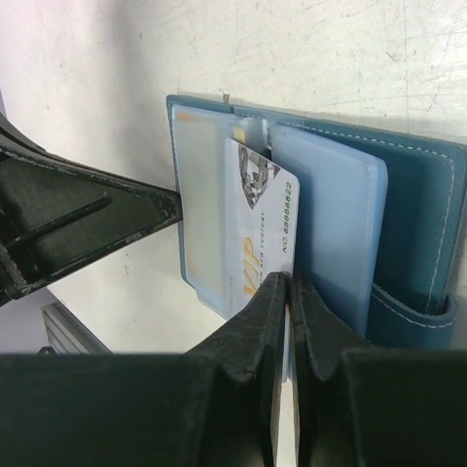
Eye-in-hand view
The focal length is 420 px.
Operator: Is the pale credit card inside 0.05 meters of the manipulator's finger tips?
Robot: Yes
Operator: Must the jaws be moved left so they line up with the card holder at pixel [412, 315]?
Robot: No
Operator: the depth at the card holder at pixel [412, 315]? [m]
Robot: 0.123 meters
